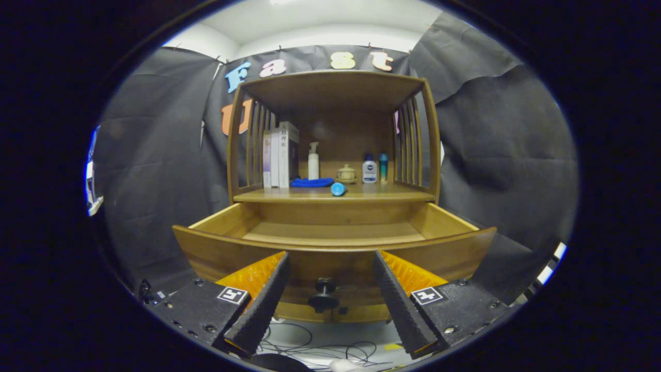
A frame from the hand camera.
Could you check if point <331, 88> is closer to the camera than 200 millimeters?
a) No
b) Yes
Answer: a)
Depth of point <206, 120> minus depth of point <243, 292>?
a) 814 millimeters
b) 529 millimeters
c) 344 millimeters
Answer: a)
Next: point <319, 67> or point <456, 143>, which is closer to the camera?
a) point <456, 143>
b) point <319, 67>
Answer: a)
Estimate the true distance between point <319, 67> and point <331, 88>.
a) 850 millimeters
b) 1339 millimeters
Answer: a)
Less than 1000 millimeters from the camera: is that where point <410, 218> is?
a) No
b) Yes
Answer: b)
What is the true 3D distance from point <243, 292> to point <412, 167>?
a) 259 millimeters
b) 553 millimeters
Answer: b)
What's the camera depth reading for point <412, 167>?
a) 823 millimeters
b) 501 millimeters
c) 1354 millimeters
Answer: b)
